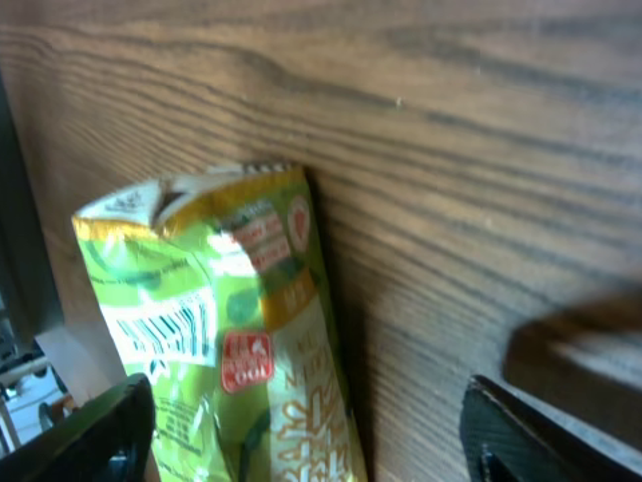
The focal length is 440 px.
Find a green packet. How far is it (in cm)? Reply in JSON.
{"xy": [199, 248], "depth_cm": 9.9}
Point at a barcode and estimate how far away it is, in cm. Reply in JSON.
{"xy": [165, 330], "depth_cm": 10.9}
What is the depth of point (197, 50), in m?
0.15
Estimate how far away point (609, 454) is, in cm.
8.8
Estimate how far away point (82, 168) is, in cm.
27.1
